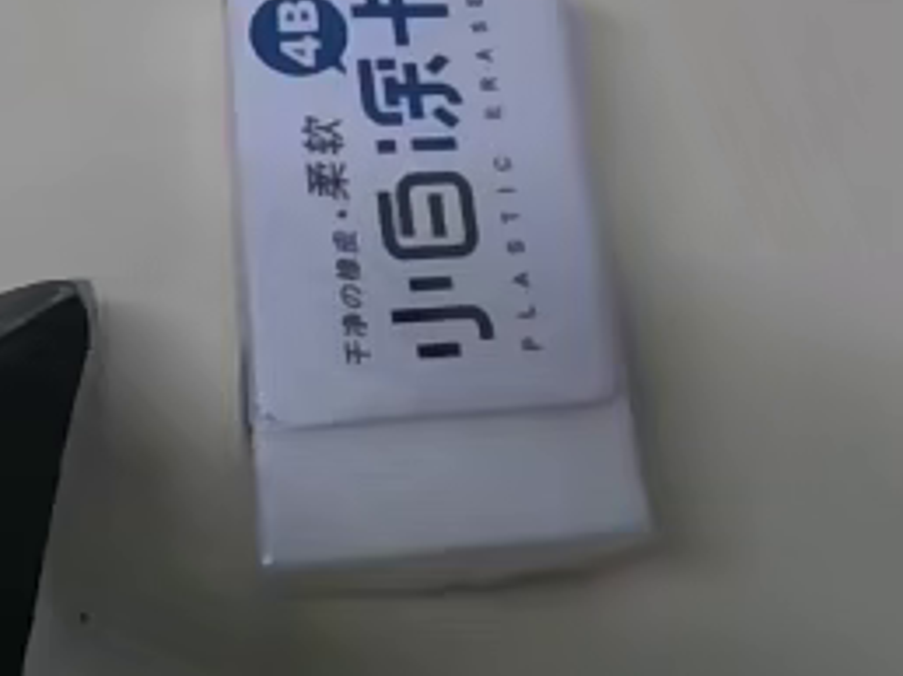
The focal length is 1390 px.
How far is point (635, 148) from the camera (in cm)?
12.4
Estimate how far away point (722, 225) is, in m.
0.121
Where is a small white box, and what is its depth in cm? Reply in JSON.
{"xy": [432, 362], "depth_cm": 10.0}
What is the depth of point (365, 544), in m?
0.096
